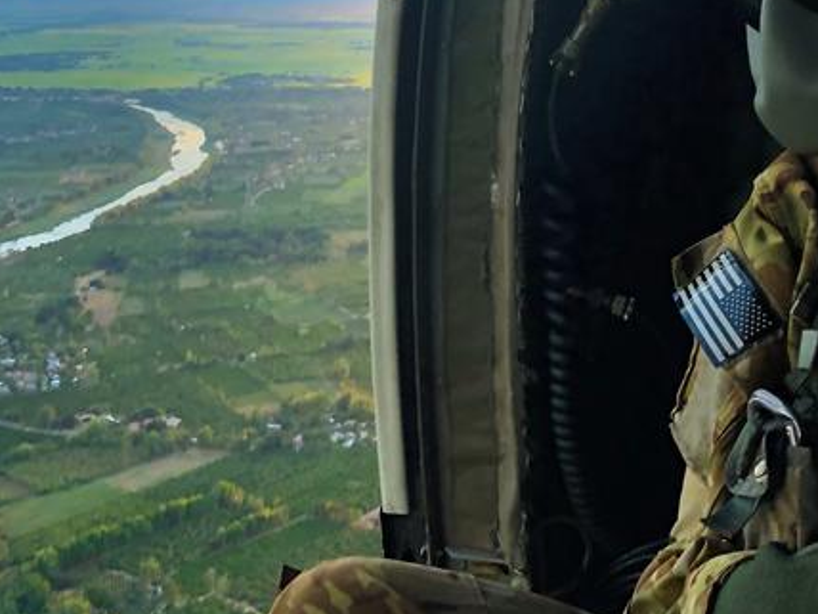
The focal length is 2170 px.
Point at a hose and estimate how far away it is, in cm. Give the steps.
Location: (566, 352)
Opposite edges: (551, 180), (593, 544)
Apparent span = sqrt((593 - 551)^2 + (544 - 180)^2) = 366 px
Physical span ≈ 30.3 cm
Depth = focal length * physical span / apparent span = 2170 * 30.3 / 366 = 179.6 cm
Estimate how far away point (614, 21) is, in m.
1.76
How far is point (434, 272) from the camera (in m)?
1.83
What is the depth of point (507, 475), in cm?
182.1
